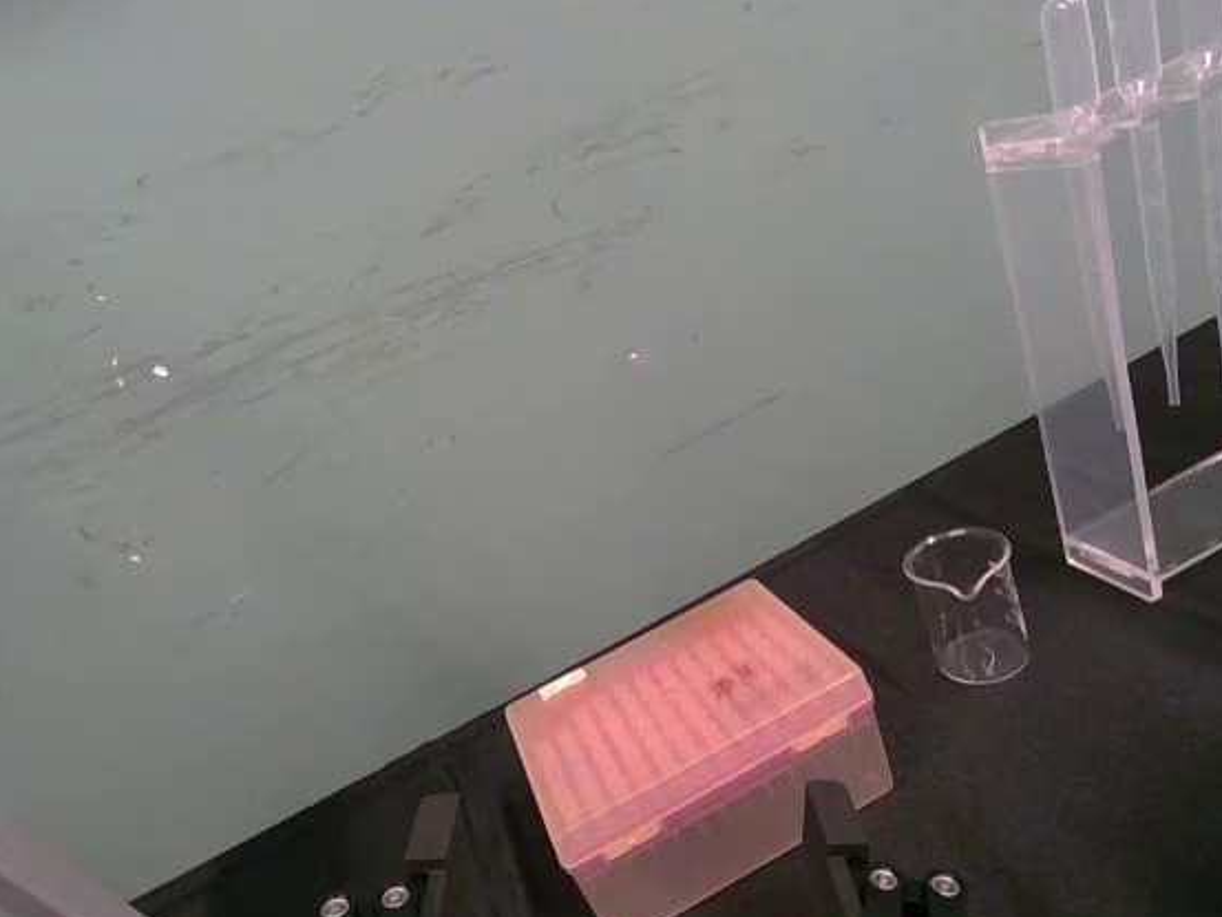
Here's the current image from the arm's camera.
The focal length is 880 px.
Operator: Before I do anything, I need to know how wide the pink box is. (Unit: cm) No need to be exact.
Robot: roughly 12 cm
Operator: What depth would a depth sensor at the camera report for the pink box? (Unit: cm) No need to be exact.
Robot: roughly 30 cm
